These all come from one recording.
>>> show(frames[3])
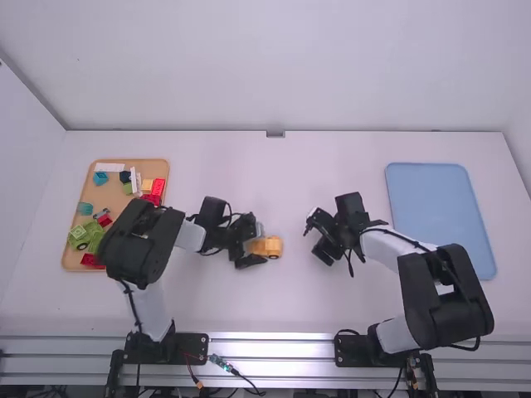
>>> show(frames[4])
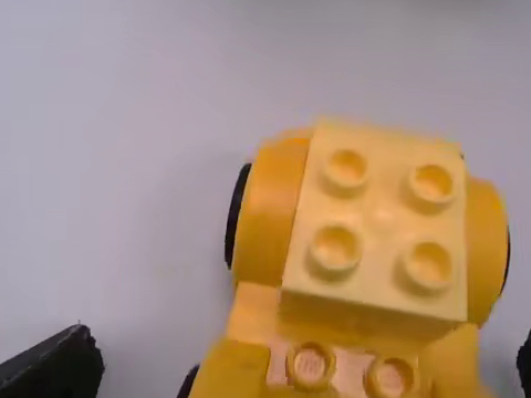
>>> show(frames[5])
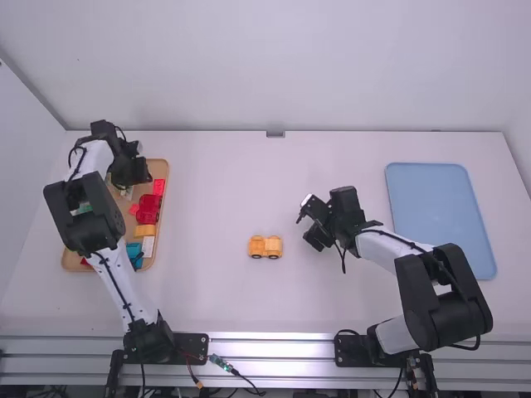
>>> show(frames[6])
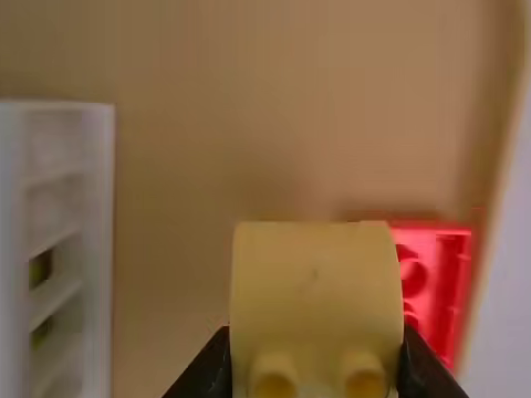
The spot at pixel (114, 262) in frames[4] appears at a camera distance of 11.4 cm.
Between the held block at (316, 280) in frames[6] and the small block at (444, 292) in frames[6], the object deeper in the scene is the small block.
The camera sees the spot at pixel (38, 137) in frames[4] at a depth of 13.4 cm.
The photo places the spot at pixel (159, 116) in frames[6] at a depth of 11.4 cm.
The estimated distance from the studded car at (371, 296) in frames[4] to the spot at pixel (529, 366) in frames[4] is 5.1 cm.
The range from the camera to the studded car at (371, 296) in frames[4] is 6.4 cm.
